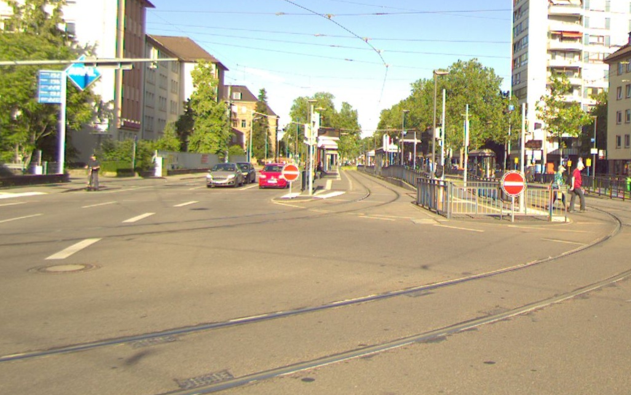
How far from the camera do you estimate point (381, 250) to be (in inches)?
374

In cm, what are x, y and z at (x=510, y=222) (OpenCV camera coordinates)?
(463, 60, 1393)

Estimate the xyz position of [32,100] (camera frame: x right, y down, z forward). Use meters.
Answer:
(-18.69, -6.44, 44.82)

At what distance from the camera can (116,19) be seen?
60.7 m

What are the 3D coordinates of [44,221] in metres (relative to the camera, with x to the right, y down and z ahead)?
(-5.34, 0.43, 13.53)

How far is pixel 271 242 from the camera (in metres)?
10.3

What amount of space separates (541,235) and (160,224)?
25.3 feet

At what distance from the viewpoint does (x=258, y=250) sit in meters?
9.34

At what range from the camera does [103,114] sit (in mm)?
55659

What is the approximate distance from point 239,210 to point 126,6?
52.6 m

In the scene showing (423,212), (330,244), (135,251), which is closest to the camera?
(135,251)

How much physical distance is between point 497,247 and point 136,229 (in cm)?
681

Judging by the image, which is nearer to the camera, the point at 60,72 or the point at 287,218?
the point at 287,218

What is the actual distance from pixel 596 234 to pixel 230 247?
7.59 m

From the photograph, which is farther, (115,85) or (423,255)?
(115,85)

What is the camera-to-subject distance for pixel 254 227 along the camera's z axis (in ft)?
41.2

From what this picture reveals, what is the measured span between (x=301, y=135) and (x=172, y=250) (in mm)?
18942

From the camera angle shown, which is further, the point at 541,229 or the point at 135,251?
the point at 541,229

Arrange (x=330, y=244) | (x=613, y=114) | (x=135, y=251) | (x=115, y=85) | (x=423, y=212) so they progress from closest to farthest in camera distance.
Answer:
1. (x=135, y=251)
2. (x=330, y=244)
3. (x=423, y=212)
4. (x=115, y=85)
5. (x=613, y=114)

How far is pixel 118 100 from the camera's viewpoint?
61875mm

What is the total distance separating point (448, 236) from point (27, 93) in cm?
4006

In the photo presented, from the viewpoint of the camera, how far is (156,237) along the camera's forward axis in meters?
11.0

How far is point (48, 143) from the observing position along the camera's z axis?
54.0 metres
